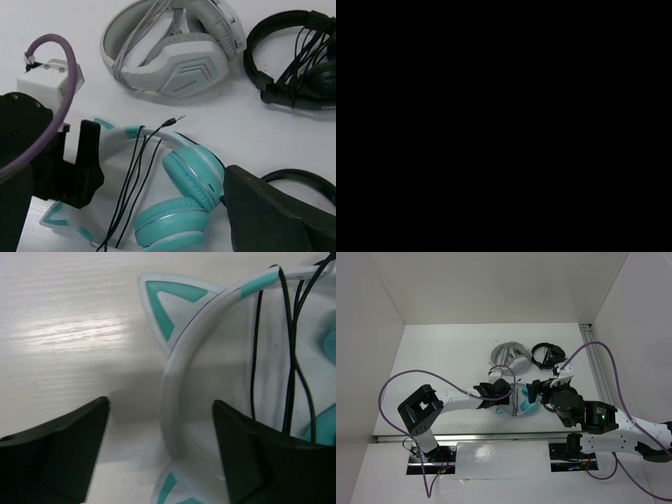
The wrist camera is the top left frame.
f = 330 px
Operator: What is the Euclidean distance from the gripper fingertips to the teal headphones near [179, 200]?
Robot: ~243 mm
